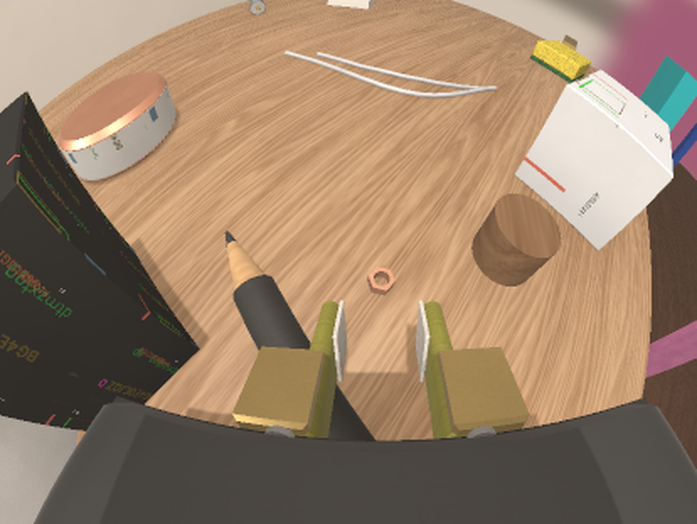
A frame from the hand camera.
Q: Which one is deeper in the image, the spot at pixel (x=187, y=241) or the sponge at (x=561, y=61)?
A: the sponge at (x=561, y=61)
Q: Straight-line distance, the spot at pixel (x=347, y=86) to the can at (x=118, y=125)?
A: about 0.160 metres
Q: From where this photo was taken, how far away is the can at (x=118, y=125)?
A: about 0.128 metres
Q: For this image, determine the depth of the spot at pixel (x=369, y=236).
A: about 0.138 metres
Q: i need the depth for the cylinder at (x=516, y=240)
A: about 0.110 metres
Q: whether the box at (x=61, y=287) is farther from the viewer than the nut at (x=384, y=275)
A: no
